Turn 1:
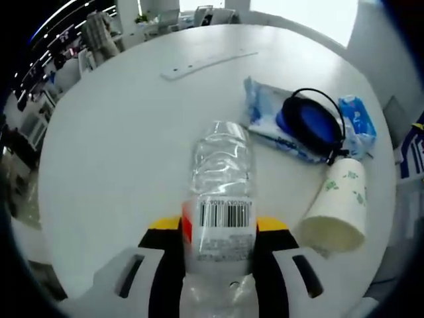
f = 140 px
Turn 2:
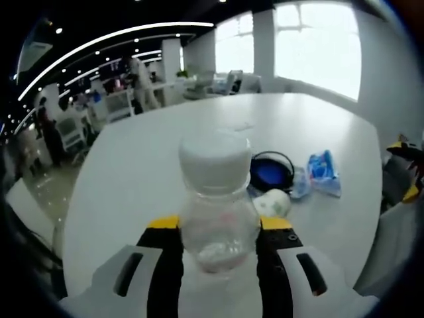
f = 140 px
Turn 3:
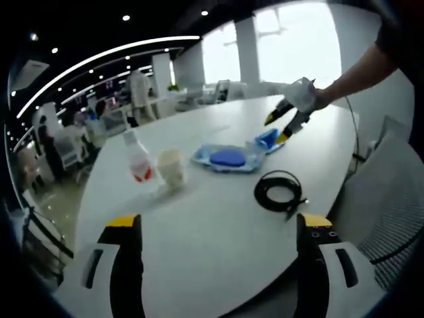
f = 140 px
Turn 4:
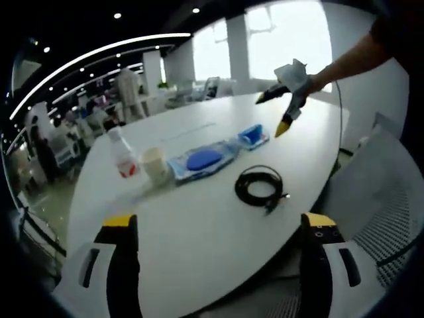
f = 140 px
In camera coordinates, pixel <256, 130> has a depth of 0.500 m.
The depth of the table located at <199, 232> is 0.230 m.
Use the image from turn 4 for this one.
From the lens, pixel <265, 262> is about 0.168 m away.
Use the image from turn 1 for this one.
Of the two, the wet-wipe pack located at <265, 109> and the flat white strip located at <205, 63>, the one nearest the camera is the wet-wipe pack.
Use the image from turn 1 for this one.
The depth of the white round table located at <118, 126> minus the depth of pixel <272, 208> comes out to 0.054 m.
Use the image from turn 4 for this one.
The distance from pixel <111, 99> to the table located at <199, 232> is 3.410 m.
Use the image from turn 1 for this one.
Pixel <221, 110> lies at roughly 0.190 m from the camera.
